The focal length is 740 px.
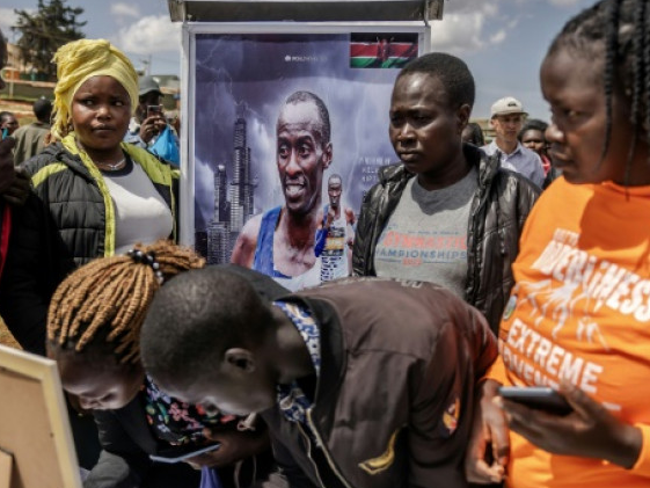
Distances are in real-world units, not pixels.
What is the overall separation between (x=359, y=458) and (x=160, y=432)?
0.62m

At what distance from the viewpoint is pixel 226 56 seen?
305 cm

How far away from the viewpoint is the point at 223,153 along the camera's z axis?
10.1ft

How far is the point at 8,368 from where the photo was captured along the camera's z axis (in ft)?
3.53

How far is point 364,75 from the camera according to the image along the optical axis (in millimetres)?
3026

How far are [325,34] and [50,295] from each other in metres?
1.48

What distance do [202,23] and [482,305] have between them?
1611mm

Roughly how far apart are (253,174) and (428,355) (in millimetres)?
1859

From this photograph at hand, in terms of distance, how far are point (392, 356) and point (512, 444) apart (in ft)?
0.94

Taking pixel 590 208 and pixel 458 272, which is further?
pixel 458 272

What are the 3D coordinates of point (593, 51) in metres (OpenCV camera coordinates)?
(0.42, -0.30, 1.21)

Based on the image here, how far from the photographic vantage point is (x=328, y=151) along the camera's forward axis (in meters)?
3.08

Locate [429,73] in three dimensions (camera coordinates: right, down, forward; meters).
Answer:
(0.33, -0.54, 2.40)

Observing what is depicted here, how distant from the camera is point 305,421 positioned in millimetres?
1424

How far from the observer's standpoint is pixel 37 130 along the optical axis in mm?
6497

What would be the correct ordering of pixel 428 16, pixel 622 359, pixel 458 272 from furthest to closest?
1. pixel 428 16
2. pixel 458 272
3. pixel 622 359

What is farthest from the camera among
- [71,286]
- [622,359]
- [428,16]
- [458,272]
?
[428,16]

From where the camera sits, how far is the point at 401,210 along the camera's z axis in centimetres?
249

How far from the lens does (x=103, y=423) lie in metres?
1.85

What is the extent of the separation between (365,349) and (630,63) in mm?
641

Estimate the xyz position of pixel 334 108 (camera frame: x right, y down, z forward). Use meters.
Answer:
(0.04, -0.55, 3.05)

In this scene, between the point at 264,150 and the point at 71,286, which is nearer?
the point at 71,286

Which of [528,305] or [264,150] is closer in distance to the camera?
[528,305]
